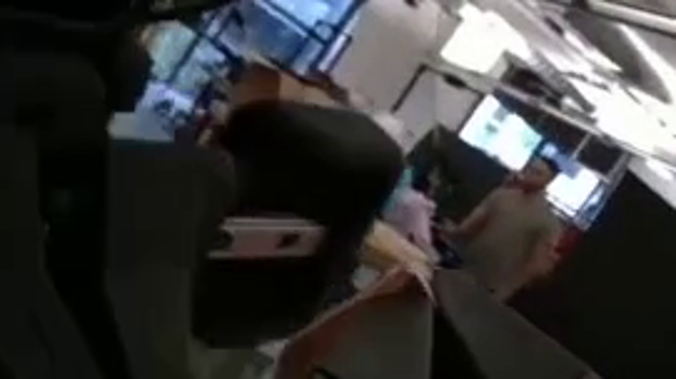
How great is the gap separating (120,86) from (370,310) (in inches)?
3.27

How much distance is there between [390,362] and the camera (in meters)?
0.077

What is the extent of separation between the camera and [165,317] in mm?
124

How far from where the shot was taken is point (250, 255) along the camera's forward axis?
186 millimetres

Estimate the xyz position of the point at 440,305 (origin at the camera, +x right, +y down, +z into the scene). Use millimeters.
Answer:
(11, 13, 91)

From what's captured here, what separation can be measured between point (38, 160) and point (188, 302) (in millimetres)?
33

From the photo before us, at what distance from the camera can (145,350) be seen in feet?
0.386

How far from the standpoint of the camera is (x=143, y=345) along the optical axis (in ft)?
0.388

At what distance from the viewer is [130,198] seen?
5.15 inches

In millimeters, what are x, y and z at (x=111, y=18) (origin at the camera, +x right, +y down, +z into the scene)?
(-41, -31, 145)

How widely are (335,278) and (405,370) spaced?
0.128m

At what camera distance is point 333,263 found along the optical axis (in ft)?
0.656

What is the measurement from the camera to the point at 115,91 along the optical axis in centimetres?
15.1

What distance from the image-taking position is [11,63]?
0.134 m

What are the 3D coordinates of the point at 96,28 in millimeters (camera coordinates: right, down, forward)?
(-43, -29, 144)

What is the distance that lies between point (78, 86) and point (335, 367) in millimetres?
85
